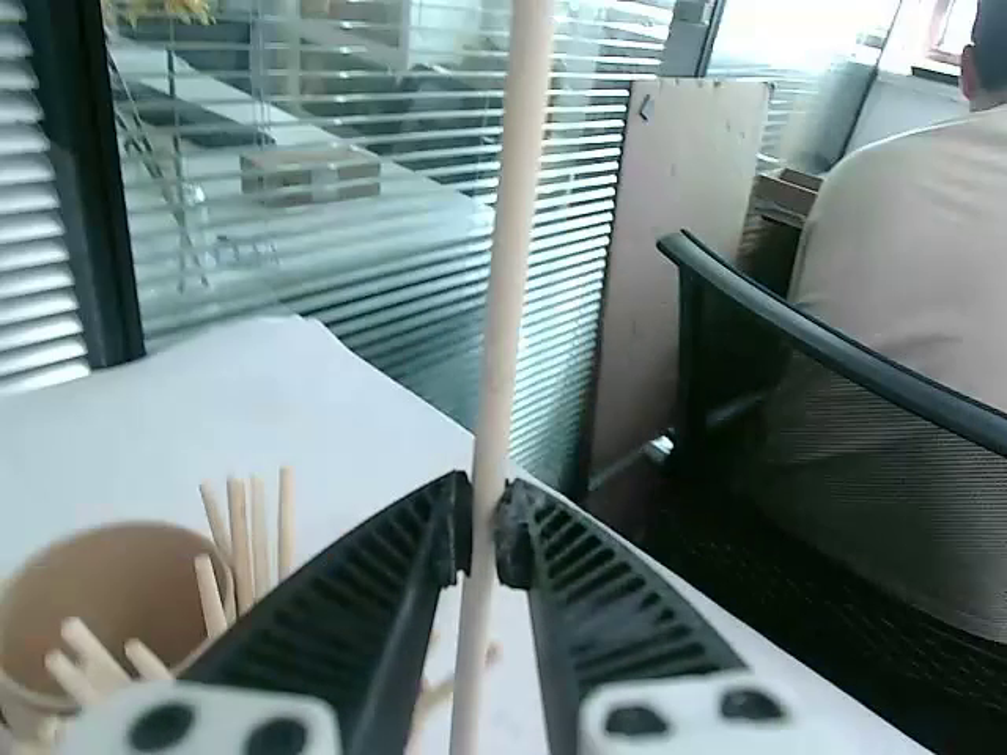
Prompt: i want the tall tan board @ column 694, row 129 where the box @ column 280, row 176 is. how far left/right, up/down and forward/back in camera terms?
[A] left 56.0cm, up 20.7cm and back 48.2cm [B] left 56.0cm, down 20.7cm and back 48.2cm [C] right 56.0cm, down 20.7cm and back 48.2cm [D] right 56.0cm, up 20.7cm and back 48.2cm
Response: [B]

Prompt: In terms of width, is the box @ column 280, row 176 larger than 4cm?
[A] No [B] Yes
Response: [B]

